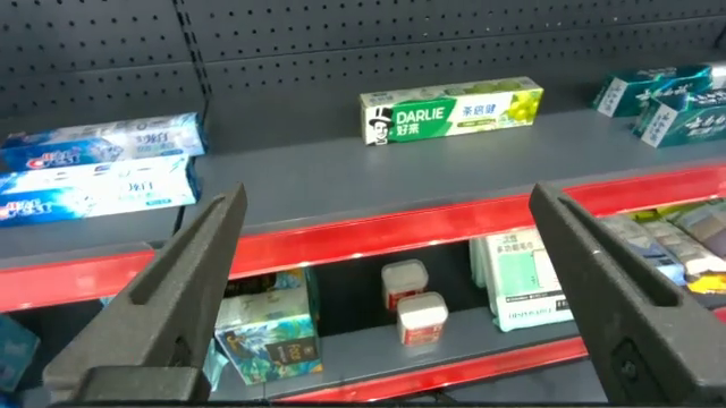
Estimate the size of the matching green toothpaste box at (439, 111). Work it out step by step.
Actual size ≈ 22.1 cm
Opposite edges: (362, 120), (539, 101)
Size in pixels = sqrt((539 - 362)^2 + (120 - 101)^2) = 178 px
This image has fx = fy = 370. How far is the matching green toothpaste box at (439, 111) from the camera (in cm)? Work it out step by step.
Distance = focal length * actual size / size in pixels = 370 * 22.1 / 178 = 45.9 cm
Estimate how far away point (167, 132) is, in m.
0.42
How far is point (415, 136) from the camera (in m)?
0.45
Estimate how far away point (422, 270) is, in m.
0.72
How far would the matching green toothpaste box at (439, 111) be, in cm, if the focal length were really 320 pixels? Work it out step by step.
Distance = focal length * actual size / size in pixels = 320 * 22.1 / 178 = 39.7 cm
